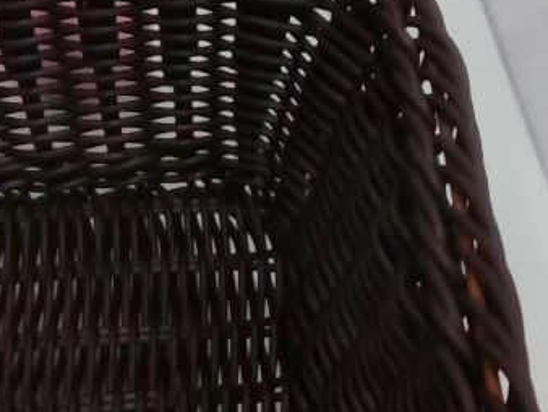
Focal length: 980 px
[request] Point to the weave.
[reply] (114, 302)
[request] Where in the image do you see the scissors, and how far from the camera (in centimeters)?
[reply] Not in view.
